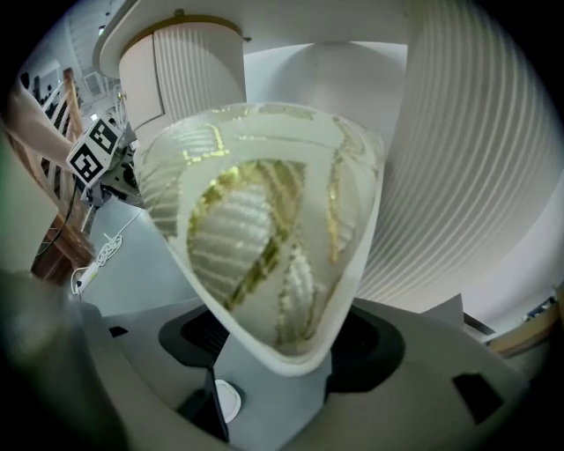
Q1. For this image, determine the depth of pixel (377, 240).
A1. 40 centimetres

